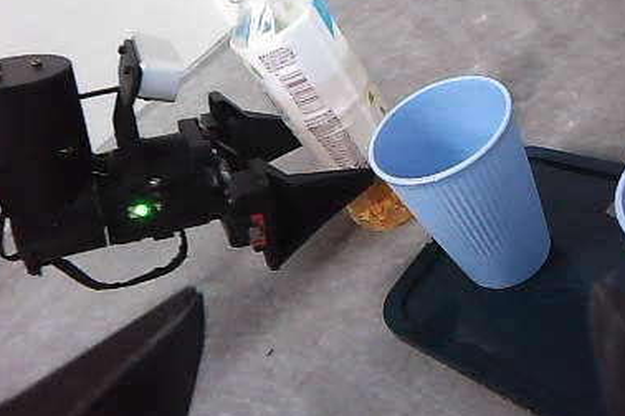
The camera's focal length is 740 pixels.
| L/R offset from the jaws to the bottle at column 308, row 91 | 5.0 centimetres left. |
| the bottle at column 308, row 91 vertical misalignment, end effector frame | 6.1 centimetres down. |
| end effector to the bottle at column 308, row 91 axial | 30.1 centimetres. |
